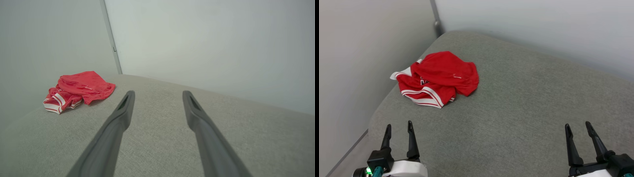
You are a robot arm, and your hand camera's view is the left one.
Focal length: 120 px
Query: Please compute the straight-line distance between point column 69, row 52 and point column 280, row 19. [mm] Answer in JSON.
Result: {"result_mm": 931}
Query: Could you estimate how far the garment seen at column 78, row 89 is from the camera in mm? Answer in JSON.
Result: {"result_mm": 406}
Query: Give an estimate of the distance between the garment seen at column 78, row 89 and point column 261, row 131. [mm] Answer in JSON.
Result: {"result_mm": 516}
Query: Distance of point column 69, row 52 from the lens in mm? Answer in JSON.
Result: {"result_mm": 660}
